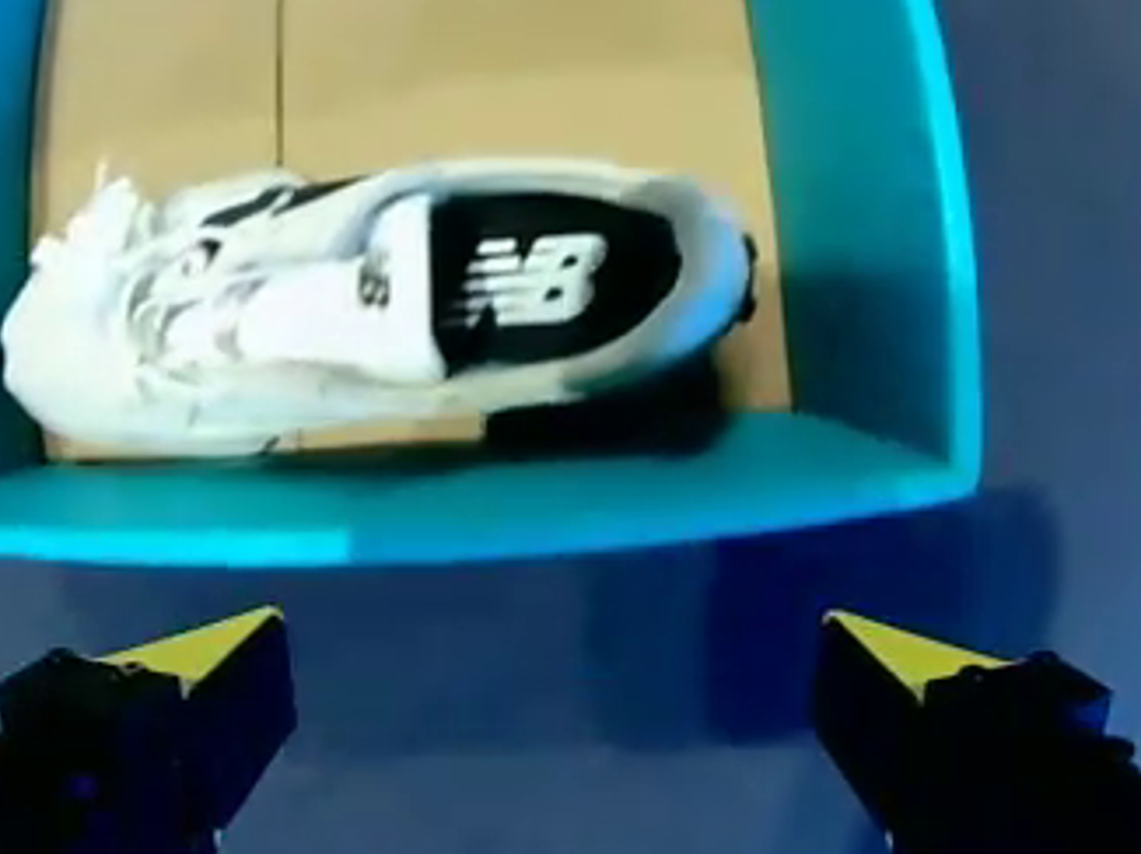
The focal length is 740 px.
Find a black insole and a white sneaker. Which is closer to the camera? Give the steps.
Black insole: pixel (544, 274), depth ≈ 25.3 cm
White sneaker: pixel (232, 316), depth ≈ 20.7 cm
Depths: 20.7 < 25.3
Answer: white sneaker
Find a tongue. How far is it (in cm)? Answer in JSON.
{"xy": [355, 316], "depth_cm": 19.7}
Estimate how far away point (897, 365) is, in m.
0.201
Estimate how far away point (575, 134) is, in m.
0.297
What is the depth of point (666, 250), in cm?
24.9
